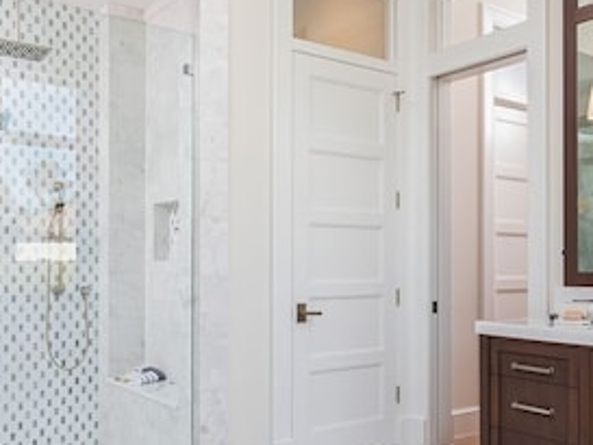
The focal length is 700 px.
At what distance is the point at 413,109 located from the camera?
427 centimetres

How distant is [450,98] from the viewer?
4307 mm

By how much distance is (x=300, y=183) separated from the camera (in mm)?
3891

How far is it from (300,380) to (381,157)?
141 centimetres

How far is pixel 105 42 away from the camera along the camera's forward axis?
363 centimetres

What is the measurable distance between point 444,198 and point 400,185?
0.28m

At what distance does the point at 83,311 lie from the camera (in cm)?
351

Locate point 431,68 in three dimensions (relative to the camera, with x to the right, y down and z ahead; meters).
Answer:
(0.83, -0.94, 4.22)

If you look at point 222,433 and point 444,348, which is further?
point 444,348

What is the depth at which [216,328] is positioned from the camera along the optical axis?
357cm

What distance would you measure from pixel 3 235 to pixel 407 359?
2350 mm

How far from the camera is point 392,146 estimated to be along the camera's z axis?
4267 millimetres

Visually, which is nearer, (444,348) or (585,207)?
(585,207)

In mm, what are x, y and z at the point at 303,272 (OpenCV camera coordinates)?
(48, 277, 3880)

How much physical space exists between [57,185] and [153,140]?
0.53 meters

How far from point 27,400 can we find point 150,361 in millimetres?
592

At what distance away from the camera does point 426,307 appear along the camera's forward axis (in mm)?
4196

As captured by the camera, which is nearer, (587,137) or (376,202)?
(587,137)

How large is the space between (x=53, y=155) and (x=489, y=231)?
110 inches

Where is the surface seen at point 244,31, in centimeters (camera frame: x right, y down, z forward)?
(-26, -100, 372)

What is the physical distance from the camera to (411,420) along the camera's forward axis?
13.8 ft
